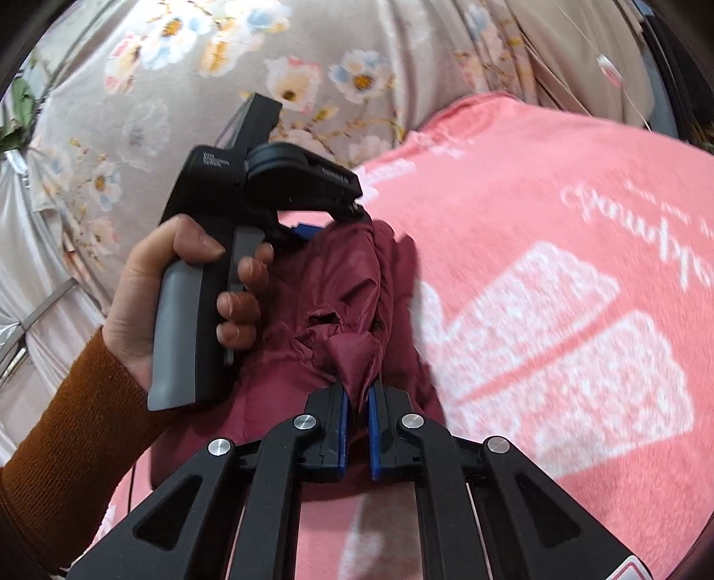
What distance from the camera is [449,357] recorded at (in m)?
0.178

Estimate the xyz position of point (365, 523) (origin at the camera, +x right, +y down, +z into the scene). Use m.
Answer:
(0.003, 0.125, 0.117)

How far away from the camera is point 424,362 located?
0.187 metres

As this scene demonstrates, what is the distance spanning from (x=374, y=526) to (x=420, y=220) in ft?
1.093

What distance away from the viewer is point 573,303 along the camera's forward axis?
143 millimetres

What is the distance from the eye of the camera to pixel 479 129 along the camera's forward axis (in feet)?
1.784

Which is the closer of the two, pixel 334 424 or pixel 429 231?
pixel 334 424

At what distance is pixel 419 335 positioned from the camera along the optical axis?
0.208 m

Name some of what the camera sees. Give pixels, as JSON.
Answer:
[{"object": "rust-orange sleeve", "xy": [62, 446]}]

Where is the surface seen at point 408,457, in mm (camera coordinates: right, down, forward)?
(14, 45, 69)

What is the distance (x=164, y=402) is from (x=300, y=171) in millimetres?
139

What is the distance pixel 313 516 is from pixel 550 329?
0.191 m

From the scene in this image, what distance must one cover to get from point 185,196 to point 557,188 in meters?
0.341

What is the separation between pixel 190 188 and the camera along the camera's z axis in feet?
0.373

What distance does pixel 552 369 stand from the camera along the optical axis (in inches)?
4.94

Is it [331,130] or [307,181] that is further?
[331,130]

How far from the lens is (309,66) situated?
52.5 centimetres
